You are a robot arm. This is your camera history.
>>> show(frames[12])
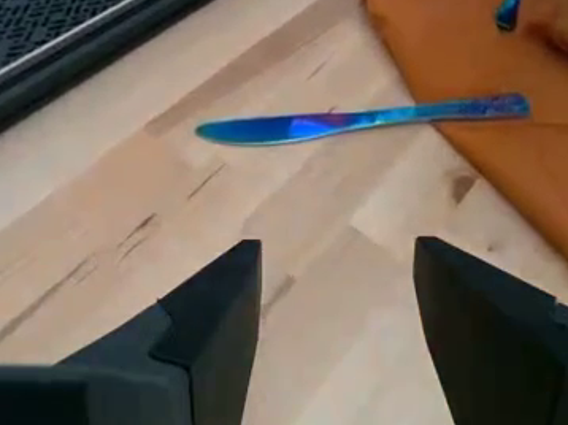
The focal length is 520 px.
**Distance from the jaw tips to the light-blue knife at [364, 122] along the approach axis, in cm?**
about 23.1cm

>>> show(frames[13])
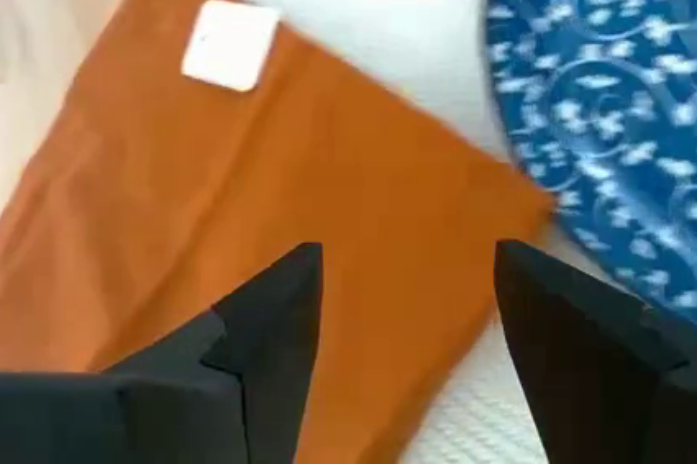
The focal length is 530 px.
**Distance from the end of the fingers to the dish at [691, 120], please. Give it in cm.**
about 10.8cm

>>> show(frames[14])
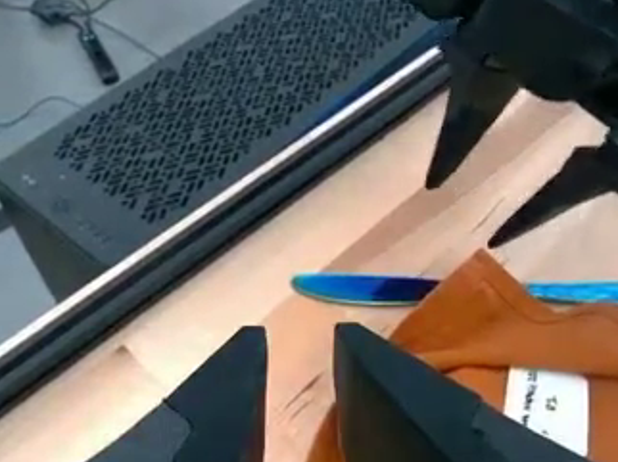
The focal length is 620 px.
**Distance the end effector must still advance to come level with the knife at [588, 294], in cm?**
about 22.4cm

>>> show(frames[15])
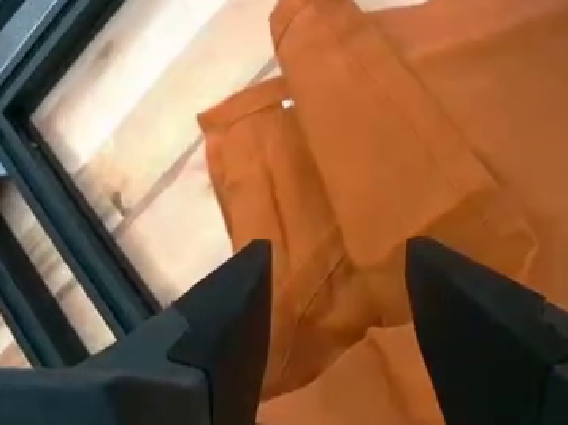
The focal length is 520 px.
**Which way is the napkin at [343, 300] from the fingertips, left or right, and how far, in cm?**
right by 1.1cm

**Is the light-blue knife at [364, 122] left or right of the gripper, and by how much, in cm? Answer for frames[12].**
right by 3.3cm

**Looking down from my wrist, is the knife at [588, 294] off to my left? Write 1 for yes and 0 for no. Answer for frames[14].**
0

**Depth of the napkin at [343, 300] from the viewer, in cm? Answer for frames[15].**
about 22.8cm

